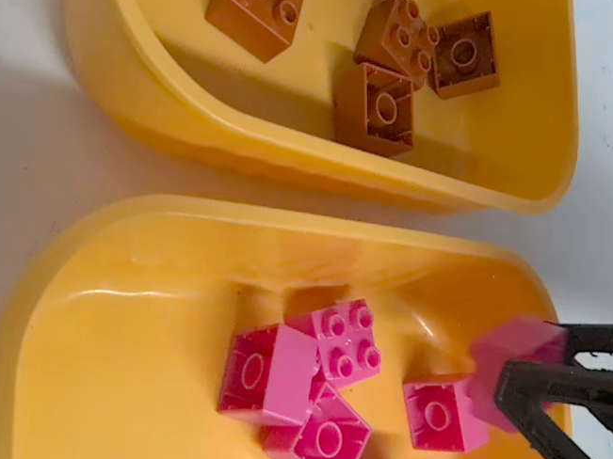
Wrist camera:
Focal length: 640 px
(1) Which is safer from a crop that removes the bottom part of the photo, the pink lego near column 271, row 367 or the pink brick near column 315, row 449?
[1] the pink lego
[2] the pink brick
Solution: 1
(2) Rotate this image 180 degrees: would the pink lego near column 271, row 367 then appear higher than the pink brick near column 315, row 449?
[1] no
[2] yes
Solution: 1
